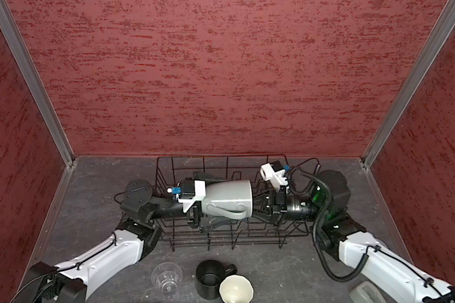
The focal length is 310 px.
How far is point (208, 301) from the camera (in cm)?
88.2
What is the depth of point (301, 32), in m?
0.891
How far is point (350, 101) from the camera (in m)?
1.078
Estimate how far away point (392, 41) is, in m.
0.926
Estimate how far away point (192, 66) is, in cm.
96.8
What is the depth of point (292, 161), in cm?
130.8
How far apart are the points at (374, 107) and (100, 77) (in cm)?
94.0
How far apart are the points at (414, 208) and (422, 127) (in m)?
0.256
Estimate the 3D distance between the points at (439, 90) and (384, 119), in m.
0.213
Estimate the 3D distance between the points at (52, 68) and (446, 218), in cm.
124.6
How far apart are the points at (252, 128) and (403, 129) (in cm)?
51.6
